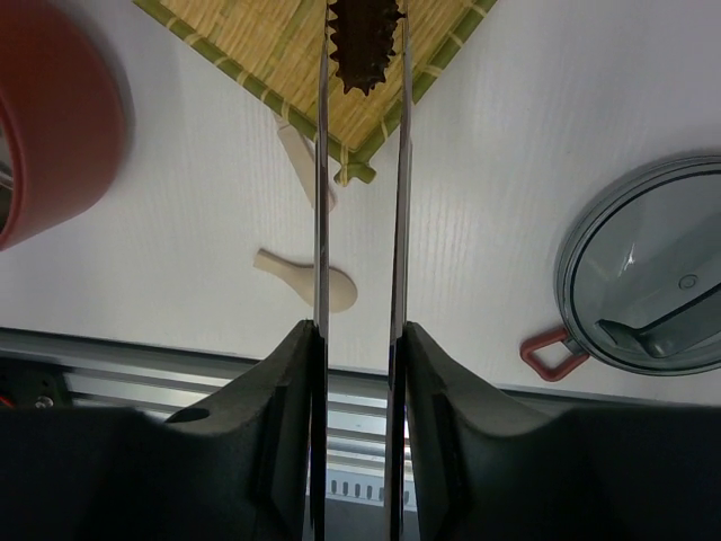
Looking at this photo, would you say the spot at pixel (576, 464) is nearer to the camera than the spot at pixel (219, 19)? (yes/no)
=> yes
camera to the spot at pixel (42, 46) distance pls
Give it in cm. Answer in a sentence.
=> Along the camera's viewing axis, the spot at pixel (42, 46) is 21.2 cm out.
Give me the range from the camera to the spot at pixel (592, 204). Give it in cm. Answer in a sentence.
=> Relative to the camera, the spot at pixel (592, 204) sits at a depth of 26.2 cm.
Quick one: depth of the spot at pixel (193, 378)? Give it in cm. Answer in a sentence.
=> The spot at pixel (193, 378) sits 36.8 cm from the camera.
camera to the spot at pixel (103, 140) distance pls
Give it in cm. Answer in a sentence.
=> The spot at pixel (103, 140) sits 25.1 cm from the camera.
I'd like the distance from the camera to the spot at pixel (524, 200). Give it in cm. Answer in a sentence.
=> The distance from the camera to the spot at pixel (524, 200) is 26.6 cm.
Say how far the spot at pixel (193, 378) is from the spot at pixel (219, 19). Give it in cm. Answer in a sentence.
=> In the real scene, the spot at pixel (193, 378) and the spot at pixel (219, 19) are separated by 26.8 cm, point to point.
